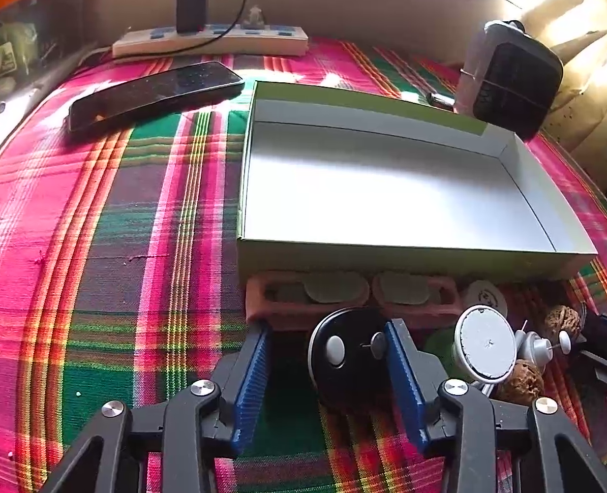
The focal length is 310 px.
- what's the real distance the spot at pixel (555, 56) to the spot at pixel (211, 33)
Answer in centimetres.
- 40.4 centimetres
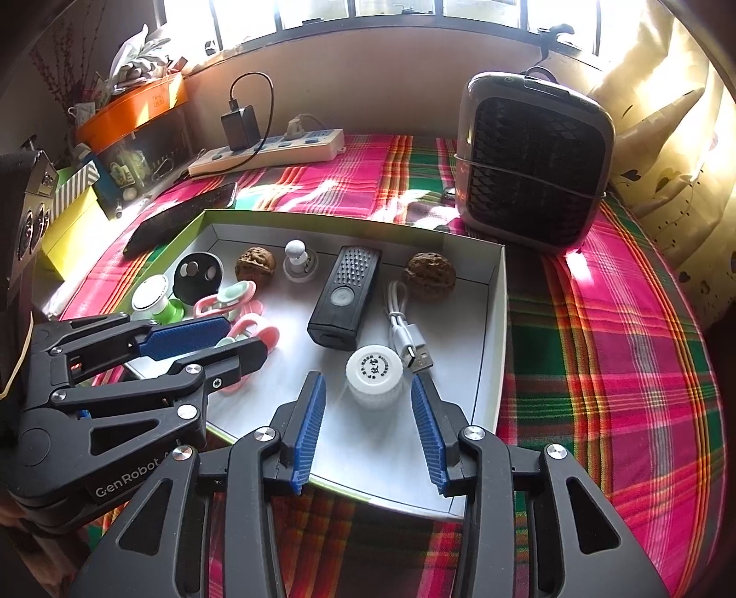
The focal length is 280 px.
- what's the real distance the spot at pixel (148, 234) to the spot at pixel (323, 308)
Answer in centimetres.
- 27.6 centimetres
